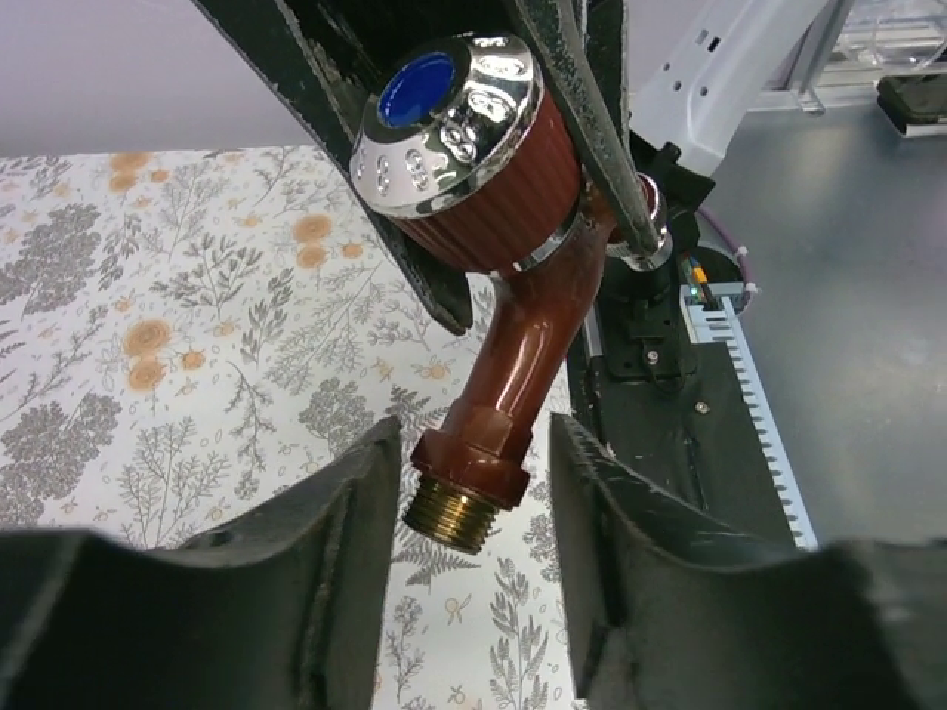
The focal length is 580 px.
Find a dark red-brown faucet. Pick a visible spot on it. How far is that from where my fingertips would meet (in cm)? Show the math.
Where the fingertips would meet: at (474, 433), depth: about 14.9 cm
Dark red-brown faucet: at (465, 154), depth: about 10.3 cm
Ahead = object depth - fingertip depth = 10.3 - 14.9 = -4.6 cm
Right of the fingertips: about -0.1 cm
Down from the fingertips: about -5.5 cm
Total distance = sqrt(ahead^2 + right^2 + down^2) = sqrt((-4.6)^2 + (-0.1)^2 + (-5.5)^2) = 7.2 cm
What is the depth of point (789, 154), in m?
0.614
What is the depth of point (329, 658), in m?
0.061
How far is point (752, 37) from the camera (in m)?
0.342
